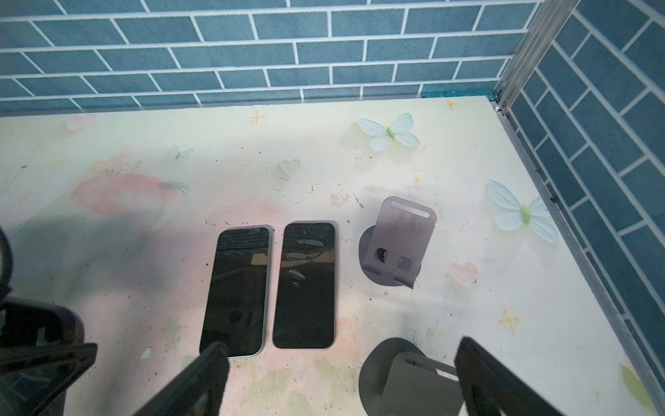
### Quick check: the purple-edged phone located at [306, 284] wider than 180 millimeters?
no

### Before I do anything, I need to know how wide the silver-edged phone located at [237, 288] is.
roughly 71 millimeters

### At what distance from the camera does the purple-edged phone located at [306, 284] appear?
It's about 292 millimeters away.

